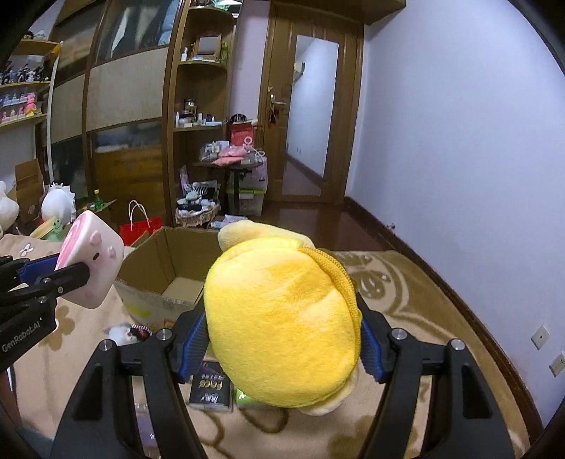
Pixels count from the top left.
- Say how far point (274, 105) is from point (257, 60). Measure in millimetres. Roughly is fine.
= 455
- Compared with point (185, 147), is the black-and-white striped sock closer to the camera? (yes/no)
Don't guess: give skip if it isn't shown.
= skip
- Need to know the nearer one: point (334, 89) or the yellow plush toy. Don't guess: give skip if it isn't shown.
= yellow plush toy
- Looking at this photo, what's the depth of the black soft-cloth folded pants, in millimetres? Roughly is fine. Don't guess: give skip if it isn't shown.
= skip
